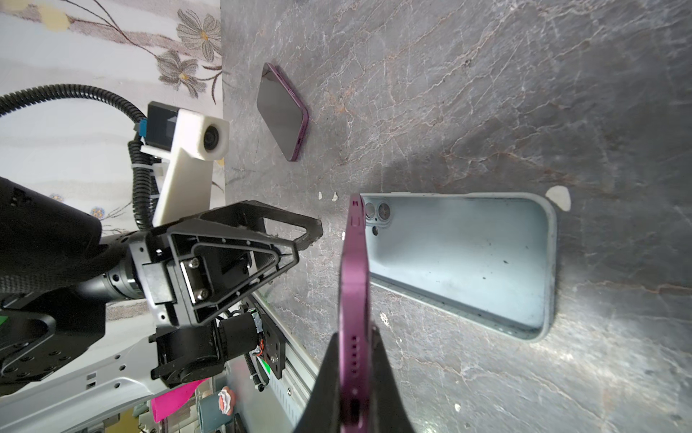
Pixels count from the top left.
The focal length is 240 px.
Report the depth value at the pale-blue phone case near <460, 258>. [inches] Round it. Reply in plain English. The z-distance from the camera to the pale-blue phone case near <460, 258> is 6 in.
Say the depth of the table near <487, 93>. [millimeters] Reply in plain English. The table near <487, 93> sits 145 mm from the camera.
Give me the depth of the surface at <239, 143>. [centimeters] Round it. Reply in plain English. From the lens, the surface at <239, 143> is about 52 cm away.
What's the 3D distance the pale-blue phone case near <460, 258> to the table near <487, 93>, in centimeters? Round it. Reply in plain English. Measured in 3D, the distance from the pale-blue phone case near <460, 258> to the table near <487, 93> is 10 cm.
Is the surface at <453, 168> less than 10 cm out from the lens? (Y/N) N
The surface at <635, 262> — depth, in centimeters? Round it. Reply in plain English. From the lens, the surface at <635, 262> is about 10 cm away.
